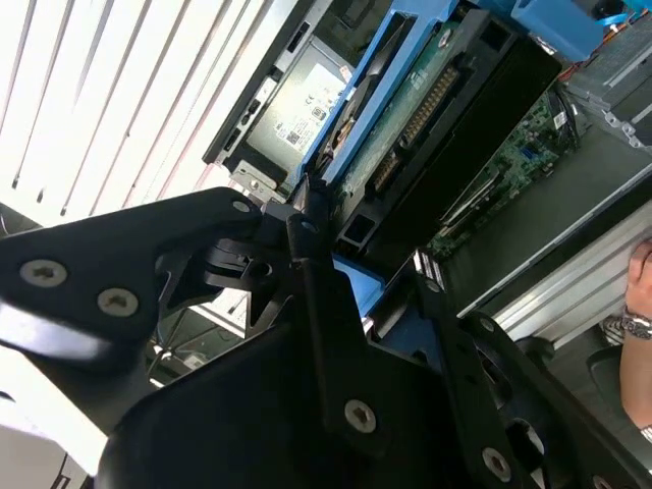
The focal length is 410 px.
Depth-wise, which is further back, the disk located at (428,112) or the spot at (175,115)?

I think the spot at (175,115).

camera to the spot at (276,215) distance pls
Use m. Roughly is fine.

Maybe 0.12 m.

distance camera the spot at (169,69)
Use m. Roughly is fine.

Its depth is about 0.52 m.

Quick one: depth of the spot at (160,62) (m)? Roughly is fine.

The depth is 0.52 m.

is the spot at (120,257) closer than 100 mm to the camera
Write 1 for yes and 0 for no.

1

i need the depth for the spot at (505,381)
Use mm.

It's 107 mm away.

